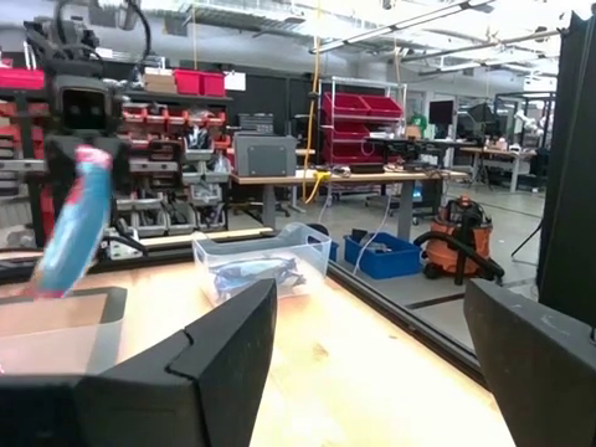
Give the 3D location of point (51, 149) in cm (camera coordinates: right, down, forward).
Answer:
(-22.0, -6.6, 38.0)

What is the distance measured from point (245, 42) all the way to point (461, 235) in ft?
12.364

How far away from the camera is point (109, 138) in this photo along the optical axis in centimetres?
41.2

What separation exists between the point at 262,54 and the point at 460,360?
5281 mm

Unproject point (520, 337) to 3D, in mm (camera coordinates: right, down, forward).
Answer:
(45, 23, 76)

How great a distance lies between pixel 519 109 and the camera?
5.032 meters

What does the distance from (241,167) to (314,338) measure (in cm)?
190.3

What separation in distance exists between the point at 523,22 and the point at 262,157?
432.2 cm

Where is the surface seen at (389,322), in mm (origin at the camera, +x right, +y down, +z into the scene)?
(122, 131, 525)

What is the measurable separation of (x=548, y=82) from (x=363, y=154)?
334.8cm

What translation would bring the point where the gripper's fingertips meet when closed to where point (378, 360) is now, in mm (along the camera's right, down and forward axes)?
(69, 134, 332)

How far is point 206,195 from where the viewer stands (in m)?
2.334

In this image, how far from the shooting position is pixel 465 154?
17.437ft

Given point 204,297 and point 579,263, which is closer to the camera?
point 204,297

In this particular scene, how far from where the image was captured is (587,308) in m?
1.963

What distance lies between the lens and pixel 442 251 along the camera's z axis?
9.211ft

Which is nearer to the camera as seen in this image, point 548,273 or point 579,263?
point 579,263

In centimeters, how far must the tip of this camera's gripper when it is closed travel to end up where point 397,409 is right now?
30.7

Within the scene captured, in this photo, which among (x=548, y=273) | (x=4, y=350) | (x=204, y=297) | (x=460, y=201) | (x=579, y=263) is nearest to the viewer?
(x=4, y=350)

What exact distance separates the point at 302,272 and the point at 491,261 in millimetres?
2582

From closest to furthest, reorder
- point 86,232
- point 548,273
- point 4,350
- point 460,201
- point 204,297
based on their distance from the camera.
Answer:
1. point 86,232
2. point 4,350
3. point 204,297
4. point 548,273
5. point 460,201

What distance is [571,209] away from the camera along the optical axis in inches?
82.29

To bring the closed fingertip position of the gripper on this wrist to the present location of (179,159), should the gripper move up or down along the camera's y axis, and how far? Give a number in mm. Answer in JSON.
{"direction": "up", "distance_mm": 89}

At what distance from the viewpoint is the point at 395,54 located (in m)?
4.984

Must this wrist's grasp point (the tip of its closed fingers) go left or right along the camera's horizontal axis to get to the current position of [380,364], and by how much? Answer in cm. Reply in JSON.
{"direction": "right", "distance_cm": 7.1}

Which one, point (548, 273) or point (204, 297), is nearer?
point (204, 297)

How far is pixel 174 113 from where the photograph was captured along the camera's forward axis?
2.260 meters
